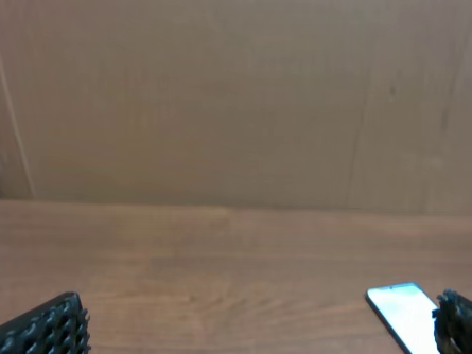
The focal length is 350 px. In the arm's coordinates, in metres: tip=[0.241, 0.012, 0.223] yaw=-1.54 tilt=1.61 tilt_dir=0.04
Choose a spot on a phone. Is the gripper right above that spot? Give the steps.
Phone: pixel (403, 306)
Where the gripper would land: below the image
Offset right in the image ≈ 0.194 m
Offset up in the image ≈ 0.254 m
Image right, in the arm's axes = (cos(yaw), sin(yaw)) = (cos(-1.54), sin(-1.54)) = (0.031, -1.000)
Image up, in the arm's axes = (-sin(yaw), cos(yaw)) = (1.000, 0.031)
Move = offset right · image right + offset up · image up = 0.194 · (0.031, -1.000) + 0.254 · (1.000, 0.031) = (0.260, -0.186) m
New position = tip + move = (0.241, 0.012) + (0.260, -0.186) = (0.501, -0.174) m
Length of the move = √(0.260² + (-0.186)²) = 0.320 m
Lined up (within 0.02 m)? 0.320 ≥ 0.02, so no
